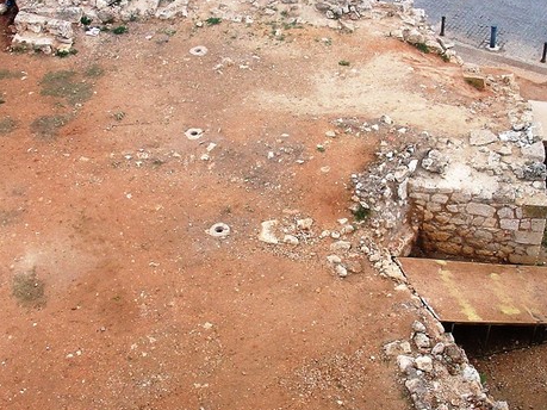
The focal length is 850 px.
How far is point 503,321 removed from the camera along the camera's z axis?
40.2ft

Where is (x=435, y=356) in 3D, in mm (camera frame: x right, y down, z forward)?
(2098, 1968, 11030)

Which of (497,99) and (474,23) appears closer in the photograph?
(497,99)

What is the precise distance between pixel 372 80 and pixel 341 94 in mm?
783

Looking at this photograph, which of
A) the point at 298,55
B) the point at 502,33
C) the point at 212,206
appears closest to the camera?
the point at 212,206

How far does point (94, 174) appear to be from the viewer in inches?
556

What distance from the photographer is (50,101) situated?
1590 centimetres

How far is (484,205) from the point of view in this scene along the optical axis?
45.1ft

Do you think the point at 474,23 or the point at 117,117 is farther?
the point at 474,23

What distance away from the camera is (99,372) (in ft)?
35.8

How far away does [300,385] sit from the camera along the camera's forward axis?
35.0 ft

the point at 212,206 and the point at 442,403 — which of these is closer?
the point at 442,403

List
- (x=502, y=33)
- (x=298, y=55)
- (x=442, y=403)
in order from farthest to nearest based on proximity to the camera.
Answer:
(x=502, y=33), (x=298, y=55), (x=442, y=403)

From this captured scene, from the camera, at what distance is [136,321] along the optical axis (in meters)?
11.6

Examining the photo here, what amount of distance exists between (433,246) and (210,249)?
4025mm

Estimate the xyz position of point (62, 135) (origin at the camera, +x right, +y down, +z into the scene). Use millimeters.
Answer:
(-3726, -1231, 15012)

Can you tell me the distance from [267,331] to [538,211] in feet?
16.8

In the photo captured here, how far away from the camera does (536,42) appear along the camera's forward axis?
20.6 metres

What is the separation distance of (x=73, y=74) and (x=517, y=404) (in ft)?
33.5

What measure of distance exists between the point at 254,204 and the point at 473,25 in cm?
1049

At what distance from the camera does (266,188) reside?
44.9 feet

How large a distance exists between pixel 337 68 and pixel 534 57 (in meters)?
6.16

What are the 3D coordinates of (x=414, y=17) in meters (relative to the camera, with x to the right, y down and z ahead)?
(3.06, -4.08, 18.60)
